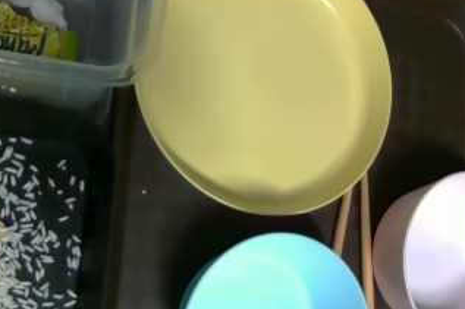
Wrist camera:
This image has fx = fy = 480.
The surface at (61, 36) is 1.7 cm above the table.
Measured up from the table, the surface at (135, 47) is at 9.8 cm.
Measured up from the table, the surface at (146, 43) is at 10.1 cm.
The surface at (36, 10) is 1.6 cm above the table.
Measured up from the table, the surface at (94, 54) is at 1.6 cm.
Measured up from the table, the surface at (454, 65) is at 0.0 cm.
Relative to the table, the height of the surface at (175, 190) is 0.0 cm.
